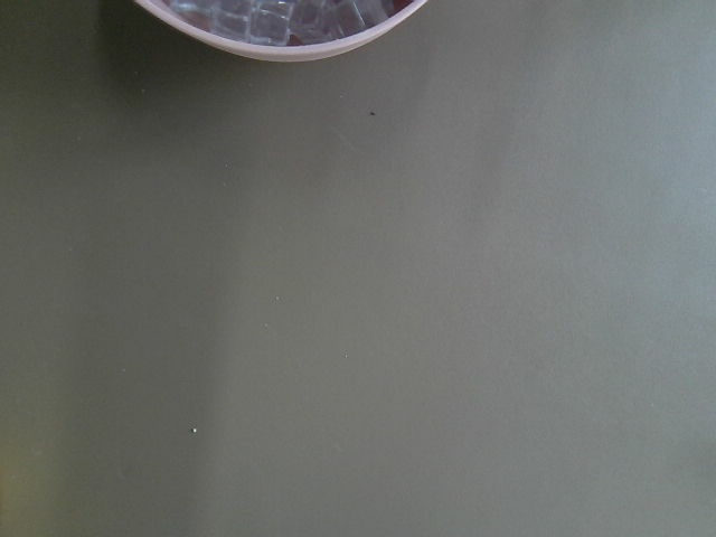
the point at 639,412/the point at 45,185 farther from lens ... point at 639,412
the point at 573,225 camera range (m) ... 0.351
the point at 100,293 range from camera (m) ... 0.327
